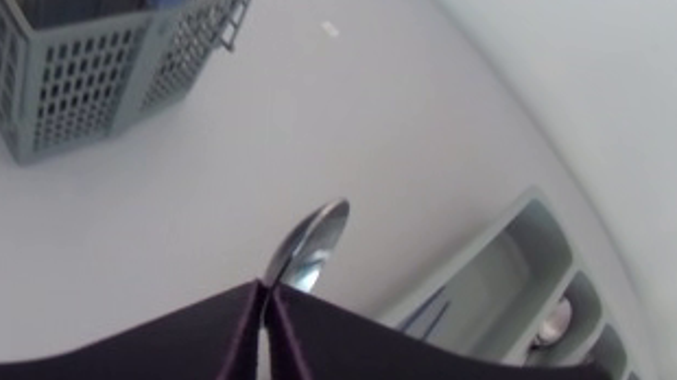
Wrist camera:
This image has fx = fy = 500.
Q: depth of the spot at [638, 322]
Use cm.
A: It's roughly 59.8 centimetres from the lens.
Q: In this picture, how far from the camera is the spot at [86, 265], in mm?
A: I'd say 255 millimetres.
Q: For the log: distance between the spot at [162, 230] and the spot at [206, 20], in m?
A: approx 0.131 metres
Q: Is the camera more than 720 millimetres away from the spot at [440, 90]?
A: no
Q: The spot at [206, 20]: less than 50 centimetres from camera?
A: yes
